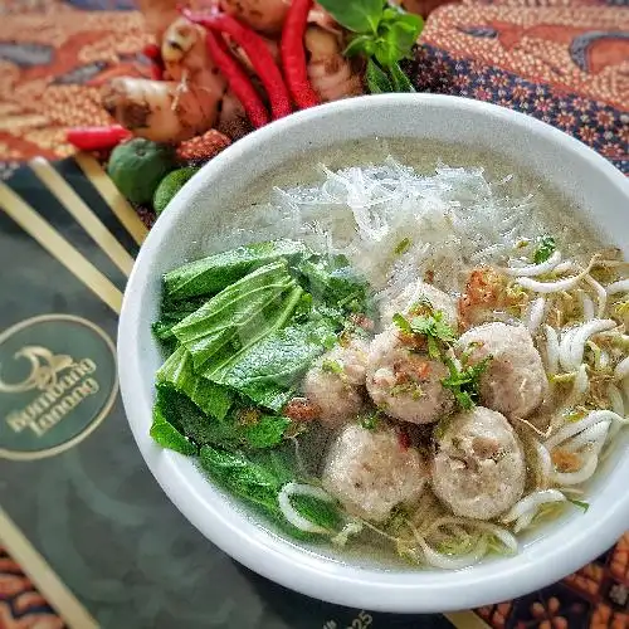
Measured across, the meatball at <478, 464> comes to 31mm.
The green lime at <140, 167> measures 29mm across.
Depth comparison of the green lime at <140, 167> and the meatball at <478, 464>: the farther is the green lime.
